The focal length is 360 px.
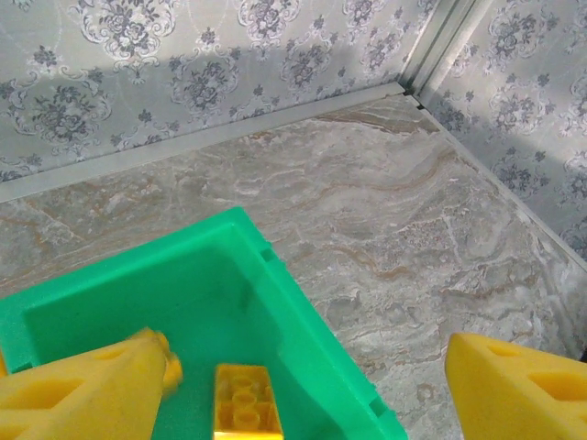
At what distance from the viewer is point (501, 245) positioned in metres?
0.345

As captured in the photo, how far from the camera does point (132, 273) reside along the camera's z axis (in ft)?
0.570

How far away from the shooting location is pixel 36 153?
273 mm

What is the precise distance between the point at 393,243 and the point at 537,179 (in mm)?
251

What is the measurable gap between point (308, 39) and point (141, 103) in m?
0.169

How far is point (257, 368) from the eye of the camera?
0.207 metres

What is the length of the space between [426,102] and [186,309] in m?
0.449

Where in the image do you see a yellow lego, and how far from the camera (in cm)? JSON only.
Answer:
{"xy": [246, 403], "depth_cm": 18.1}

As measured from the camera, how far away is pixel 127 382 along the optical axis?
7.6cm

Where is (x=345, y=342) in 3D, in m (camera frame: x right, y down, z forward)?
(0.034, 0.087, 0.256)

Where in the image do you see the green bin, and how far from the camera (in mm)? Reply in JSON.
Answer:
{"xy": [138, 293], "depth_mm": 190}

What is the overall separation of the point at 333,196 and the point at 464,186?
154mm

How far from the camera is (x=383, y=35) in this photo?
0.412m

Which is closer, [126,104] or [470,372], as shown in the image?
[470,372]

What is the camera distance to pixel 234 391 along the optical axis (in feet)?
0.615

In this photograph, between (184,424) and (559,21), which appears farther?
(559,21)

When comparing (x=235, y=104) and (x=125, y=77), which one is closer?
(x=125, y=77)

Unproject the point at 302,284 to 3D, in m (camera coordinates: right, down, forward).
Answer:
(0.003, 0.048, 0.273)

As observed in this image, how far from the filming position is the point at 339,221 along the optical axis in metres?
0.316
